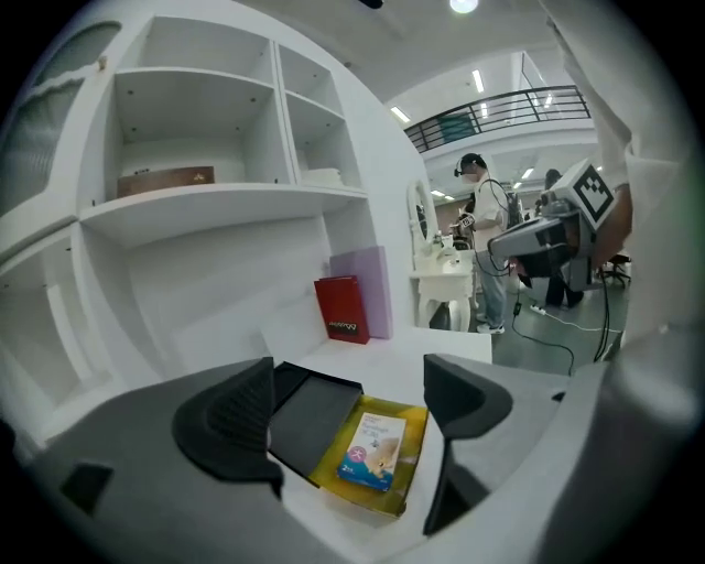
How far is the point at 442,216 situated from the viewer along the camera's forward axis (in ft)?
17.850

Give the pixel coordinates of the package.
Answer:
[372,447]

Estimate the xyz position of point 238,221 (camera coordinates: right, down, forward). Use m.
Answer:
(-0.335, -0.167, 0.415)

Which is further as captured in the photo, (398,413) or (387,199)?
(387,199)

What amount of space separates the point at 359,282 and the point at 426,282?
0.900 m

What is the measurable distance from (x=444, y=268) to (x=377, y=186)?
84.6cm

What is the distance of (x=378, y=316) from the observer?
1.870 feet

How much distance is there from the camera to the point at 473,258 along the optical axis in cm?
141.5

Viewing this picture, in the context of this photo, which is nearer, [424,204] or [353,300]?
[353,300]

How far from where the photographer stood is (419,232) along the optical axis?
1401mm

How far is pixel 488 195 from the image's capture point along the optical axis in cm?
112.0

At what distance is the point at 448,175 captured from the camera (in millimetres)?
4081

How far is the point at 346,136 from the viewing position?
1.603 feet

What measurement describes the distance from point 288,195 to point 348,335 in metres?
0.496

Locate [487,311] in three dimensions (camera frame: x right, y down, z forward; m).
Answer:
(1.515, 0.365, 1.557)

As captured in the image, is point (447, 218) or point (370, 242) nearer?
point (370, 242)

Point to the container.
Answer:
(414, 437)

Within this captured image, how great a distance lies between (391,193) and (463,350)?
3.710 ft

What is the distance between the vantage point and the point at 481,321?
173.6cm
